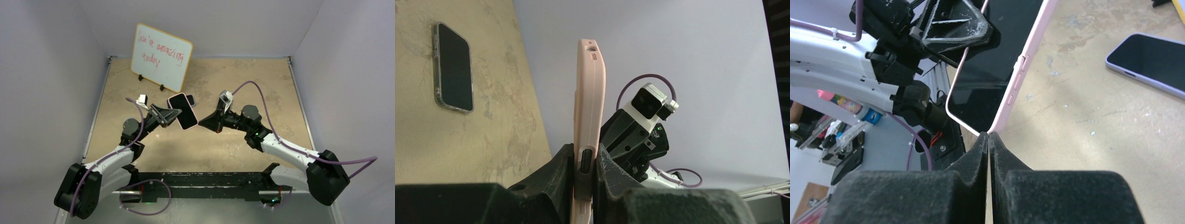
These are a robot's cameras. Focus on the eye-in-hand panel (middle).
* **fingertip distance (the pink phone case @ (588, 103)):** 63 mm
